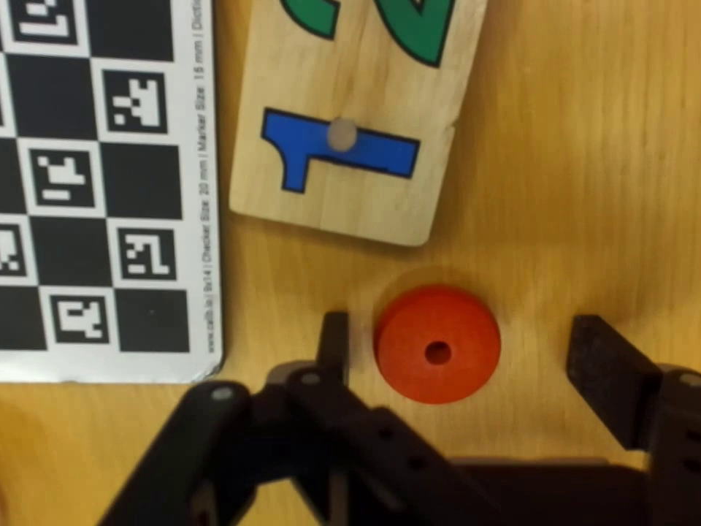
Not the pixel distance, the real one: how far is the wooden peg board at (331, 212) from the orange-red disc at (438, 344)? That's roughly 5.1 centimetres.
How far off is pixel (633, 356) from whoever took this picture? Estimated at 13.1 centimetres.
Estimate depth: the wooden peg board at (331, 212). Somewhere near 14.0 centimetres.
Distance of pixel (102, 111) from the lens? The depth is 13.7 centimetres.
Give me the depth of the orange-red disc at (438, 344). 15.6 centimetres, roughly.
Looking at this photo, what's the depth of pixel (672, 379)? It's 11.8 centimetres away.
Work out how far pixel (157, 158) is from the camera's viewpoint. Maybe 14.1 centimetres.
